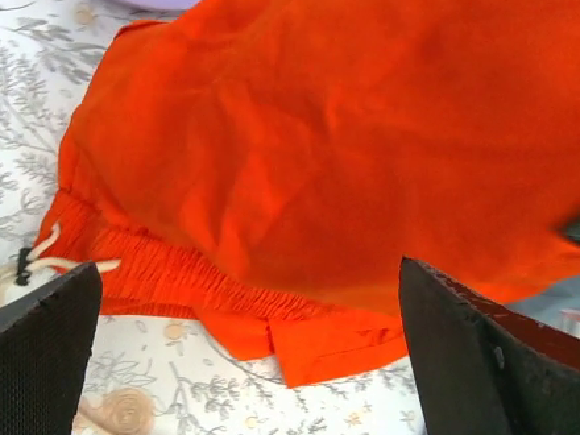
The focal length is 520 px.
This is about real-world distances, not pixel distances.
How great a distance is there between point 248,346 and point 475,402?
1.011 feet

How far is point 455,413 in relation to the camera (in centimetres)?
10.3

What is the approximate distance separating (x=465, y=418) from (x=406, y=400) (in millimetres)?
399

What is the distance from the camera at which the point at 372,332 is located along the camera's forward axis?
436 mm

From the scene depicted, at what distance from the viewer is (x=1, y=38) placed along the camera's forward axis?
1.103ft

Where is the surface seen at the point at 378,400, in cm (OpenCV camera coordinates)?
(7.7, 15.8, 45.5)

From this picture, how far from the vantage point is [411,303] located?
0.134m

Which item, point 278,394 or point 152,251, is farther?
point 278,394

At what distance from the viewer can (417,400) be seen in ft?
1.560

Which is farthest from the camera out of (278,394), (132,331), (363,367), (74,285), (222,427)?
(363,367)

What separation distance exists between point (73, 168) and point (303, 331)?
20.8 centimetres

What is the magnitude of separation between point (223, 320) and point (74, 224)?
0.125m

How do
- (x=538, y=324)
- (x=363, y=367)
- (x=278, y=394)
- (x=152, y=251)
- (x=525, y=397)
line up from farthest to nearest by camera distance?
(x=363, y=367) → (x=278, y=394) → (x=152, y=251) → (x=538, y=324) → (x=525, y=397)

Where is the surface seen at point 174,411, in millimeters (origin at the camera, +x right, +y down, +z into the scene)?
(-82, 138, 362)

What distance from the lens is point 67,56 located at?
358mm

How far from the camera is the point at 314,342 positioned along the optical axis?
0.408 meters

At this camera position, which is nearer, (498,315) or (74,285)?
(498,315)

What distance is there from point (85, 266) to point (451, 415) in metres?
0.100

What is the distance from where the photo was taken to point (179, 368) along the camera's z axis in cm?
36.9

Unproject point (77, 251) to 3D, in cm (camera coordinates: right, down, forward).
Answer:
(-13.5, 2.1, 32.0)

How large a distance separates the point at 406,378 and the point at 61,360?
1.321 feet

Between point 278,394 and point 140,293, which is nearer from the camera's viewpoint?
point 140,293

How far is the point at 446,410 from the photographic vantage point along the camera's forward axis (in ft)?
0.361
